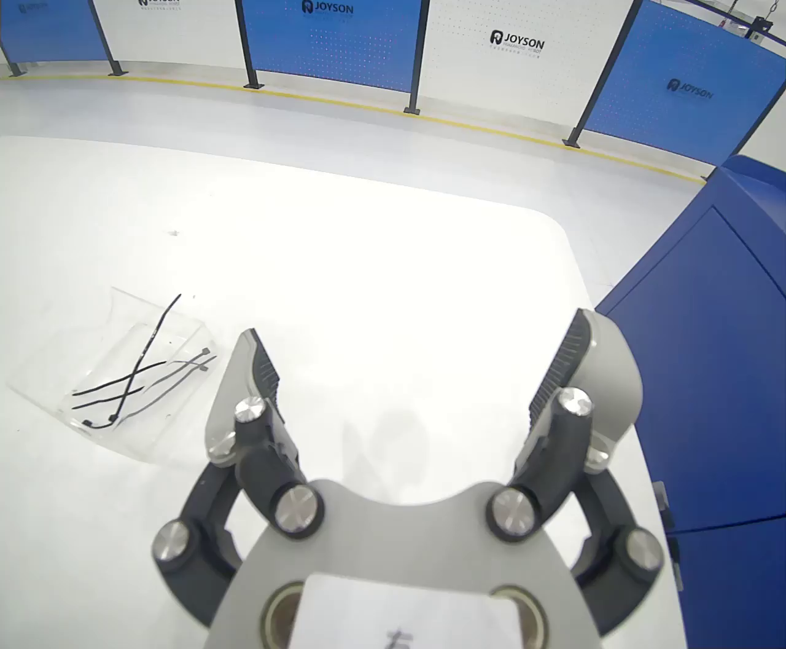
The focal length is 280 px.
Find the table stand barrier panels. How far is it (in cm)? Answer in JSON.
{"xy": [333, 42], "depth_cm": 197.4}
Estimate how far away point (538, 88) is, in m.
1.946
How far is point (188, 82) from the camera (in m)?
2.164
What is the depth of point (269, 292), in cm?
30.2
